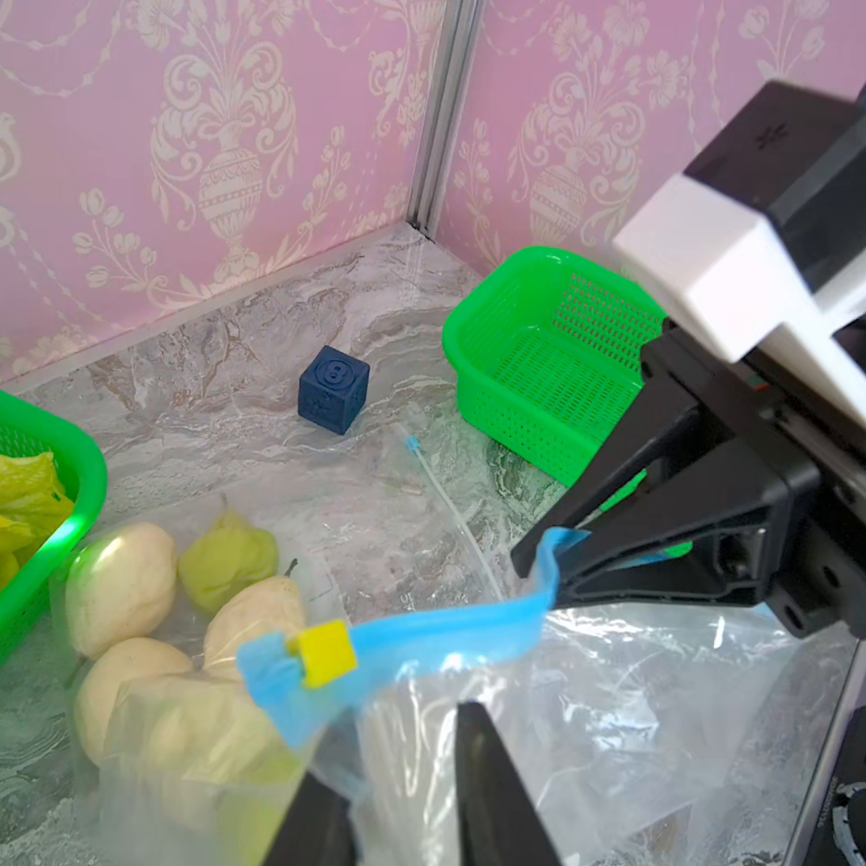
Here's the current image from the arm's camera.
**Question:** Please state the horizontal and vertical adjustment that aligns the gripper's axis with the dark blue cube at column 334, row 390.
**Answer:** To center the dark blue cube at column 334, row 390 on the tool axis, the gripper moves 7 cm left and 13 cm down.

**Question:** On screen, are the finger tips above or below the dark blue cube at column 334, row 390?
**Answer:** The finger tips appear below the dark blue cube at column 334, row 390 in the image.

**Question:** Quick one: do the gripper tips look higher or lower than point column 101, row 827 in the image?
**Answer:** The gripper tips are higher in the image.

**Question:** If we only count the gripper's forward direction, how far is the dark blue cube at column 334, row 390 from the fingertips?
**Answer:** 42 cm from the fingertips.

